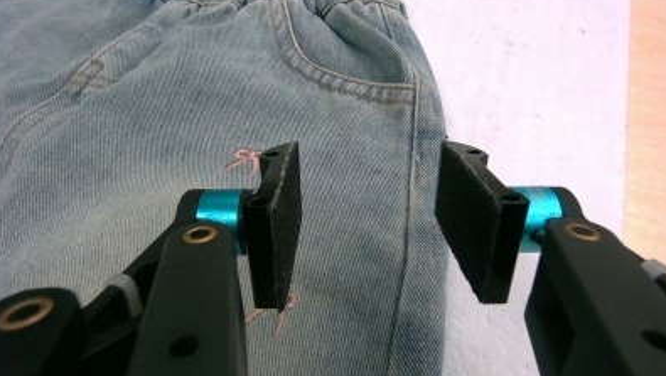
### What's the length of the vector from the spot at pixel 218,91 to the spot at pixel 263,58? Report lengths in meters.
0.030 meters

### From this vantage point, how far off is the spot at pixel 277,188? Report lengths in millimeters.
86 millimeters

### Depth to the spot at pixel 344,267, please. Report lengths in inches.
5.4 inches

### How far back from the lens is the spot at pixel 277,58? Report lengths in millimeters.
188 millimeters

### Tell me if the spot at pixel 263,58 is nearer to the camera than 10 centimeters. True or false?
false

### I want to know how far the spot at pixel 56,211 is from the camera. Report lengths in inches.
6.0 inches

